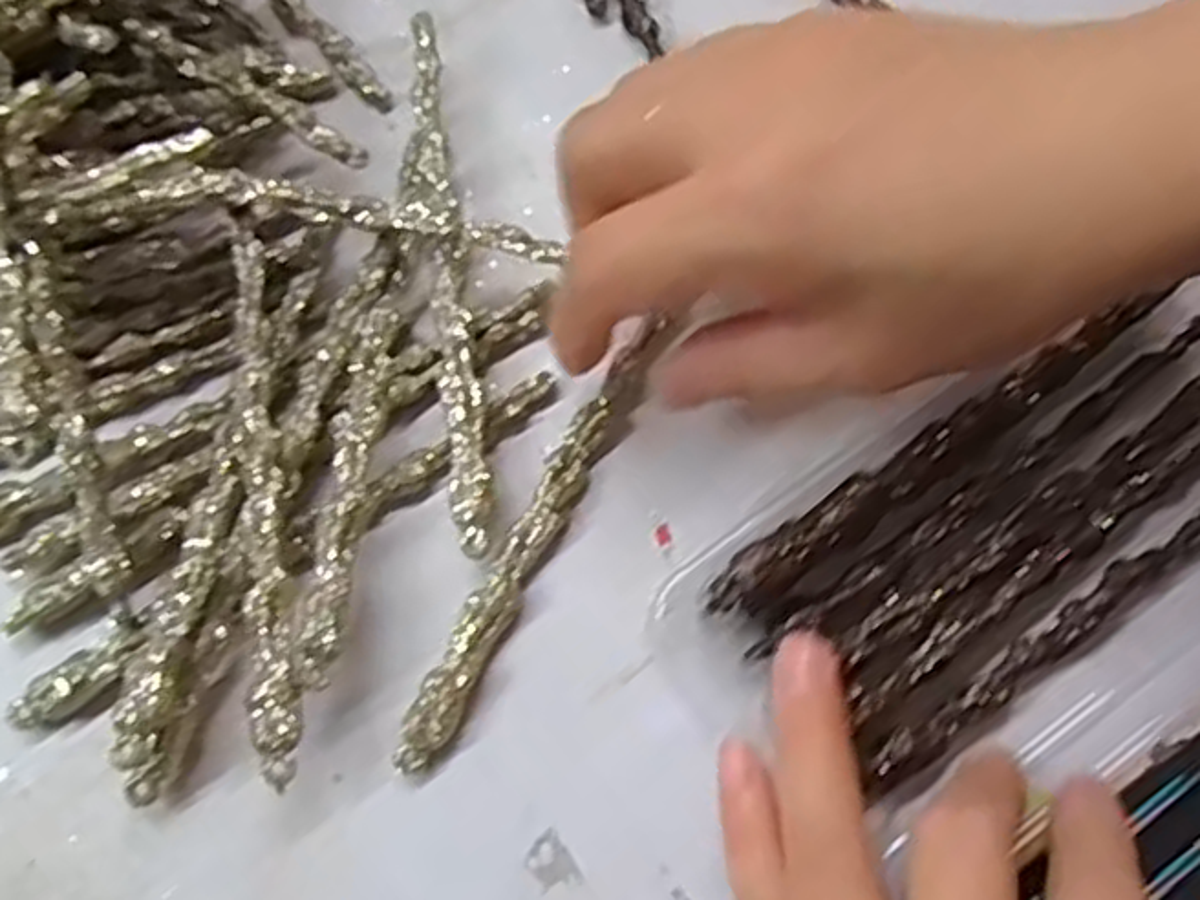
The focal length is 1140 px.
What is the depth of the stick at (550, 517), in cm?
28.8
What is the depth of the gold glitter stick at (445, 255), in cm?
30.8
